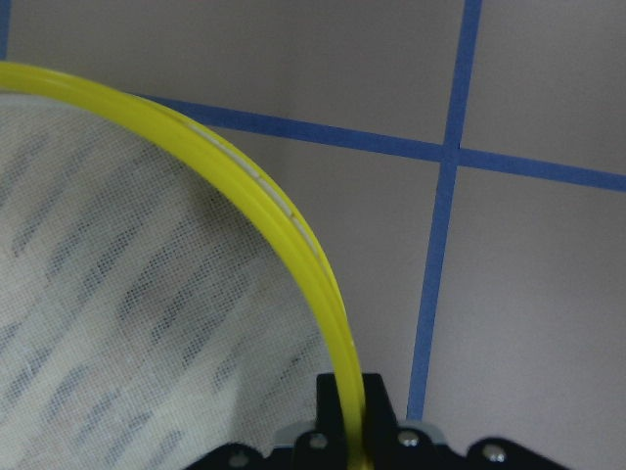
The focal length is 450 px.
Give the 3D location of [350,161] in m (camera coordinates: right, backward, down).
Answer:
(0.017, -0.244, -0.038)

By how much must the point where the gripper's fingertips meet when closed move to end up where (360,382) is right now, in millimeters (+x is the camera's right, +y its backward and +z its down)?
(1, 29, -17)

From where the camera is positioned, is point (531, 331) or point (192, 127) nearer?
point (192, 127)

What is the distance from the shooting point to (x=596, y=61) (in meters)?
0.262

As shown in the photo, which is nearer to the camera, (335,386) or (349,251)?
(335,386)

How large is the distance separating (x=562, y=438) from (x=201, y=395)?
0.231 metres

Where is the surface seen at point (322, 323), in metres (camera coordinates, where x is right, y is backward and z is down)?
(0.001, -0.127, 0.026)

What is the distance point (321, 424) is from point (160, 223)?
0.287ft

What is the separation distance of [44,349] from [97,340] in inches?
0.73

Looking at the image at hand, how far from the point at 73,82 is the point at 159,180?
0.049 m

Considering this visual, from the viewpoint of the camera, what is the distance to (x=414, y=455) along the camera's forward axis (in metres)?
0.107

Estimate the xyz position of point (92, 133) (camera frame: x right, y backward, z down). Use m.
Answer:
(-0.076, -0.152, -0.033)

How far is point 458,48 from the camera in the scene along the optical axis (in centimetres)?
24.9

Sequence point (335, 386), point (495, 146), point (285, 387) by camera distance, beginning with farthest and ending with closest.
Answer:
point (495, 146)
point (285, 387)
point (335, 386)

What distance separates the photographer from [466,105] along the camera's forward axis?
0.827 feet

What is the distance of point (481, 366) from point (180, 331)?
0.594ft

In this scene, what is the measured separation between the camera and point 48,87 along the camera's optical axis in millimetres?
111

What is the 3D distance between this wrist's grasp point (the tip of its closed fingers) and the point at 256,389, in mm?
35

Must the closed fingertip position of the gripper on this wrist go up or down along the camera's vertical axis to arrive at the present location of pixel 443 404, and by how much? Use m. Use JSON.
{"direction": "down", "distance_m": 0.040}

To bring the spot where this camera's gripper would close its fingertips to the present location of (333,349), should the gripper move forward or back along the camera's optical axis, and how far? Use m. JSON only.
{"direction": "back", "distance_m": 0.032}

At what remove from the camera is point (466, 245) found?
0.258 meters

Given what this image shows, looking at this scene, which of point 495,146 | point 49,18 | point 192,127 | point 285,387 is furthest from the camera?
point 495,146

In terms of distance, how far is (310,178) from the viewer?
242mm

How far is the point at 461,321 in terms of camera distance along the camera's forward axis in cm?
26.1

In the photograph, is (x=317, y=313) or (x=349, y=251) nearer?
(x=317, y=313)

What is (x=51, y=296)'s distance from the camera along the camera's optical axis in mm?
161

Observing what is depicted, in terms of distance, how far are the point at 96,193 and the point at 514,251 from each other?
8.64 inches
